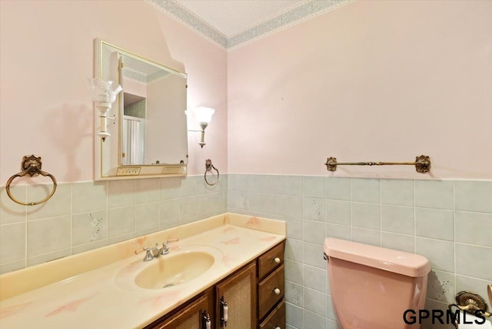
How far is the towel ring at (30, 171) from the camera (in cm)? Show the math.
Endpoints: (5, 184), (57, 184)
Real size ~ 21.0 cm
Size in the image = 57 - 5 = 52 px
Focal length ~ 220 px
Distance = focal length * real size / size in the image = 220 * 21.0 / 52 = 88.8 cm
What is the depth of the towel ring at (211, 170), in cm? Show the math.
Endpoints: (210, 159), (207, 185)
Real size ~ 20.3 cm
Size in the image = sqrt((210 - 207)**2 + (185 - 159)**2) = 26 px
Distance = focal length * real size / size in the image = 220 * 20.3 / 26 = 171.8 cm
